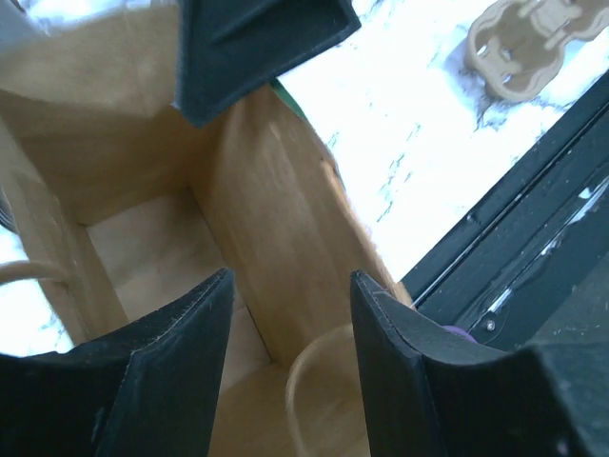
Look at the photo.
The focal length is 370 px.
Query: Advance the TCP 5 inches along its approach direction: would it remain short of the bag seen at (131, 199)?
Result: Yes
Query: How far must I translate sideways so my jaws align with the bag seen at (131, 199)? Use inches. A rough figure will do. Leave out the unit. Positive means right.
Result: -6
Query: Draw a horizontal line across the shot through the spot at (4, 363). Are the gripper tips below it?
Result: No
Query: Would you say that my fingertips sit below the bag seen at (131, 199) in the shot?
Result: Yes
